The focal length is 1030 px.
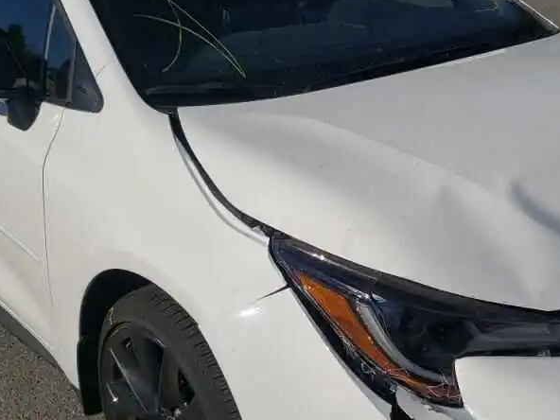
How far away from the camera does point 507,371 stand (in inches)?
80.9

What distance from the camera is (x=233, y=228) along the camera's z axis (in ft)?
7.73

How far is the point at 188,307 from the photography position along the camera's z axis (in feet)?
7.99

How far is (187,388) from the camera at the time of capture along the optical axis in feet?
8.56

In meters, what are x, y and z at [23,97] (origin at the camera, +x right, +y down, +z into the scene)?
(-0.75, -0.33, 3.06)

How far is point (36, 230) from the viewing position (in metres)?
3.05

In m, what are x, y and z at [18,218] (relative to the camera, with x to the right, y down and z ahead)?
(-0.79, 0.03, 3.15)

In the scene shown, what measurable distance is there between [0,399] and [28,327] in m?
0.44

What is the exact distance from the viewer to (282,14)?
3.32 m

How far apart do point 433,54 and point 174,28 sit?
801mm

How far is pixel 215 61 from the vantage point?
3024 millimetres

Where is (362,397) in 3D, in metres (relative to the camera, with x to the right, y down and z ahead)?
(0.17, 0.38, 2.10)

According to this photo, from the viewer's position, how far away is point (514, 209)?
90.1 inches

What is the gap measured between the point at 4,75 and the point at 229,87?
2.13 feet

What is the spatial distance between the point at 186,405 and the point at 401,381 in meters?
0.71

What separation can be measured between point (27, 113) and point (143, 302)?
2.55 feet

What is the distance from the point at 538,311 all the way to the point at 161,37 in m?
1.47

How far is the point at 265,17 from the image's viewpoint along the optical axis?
129 inches
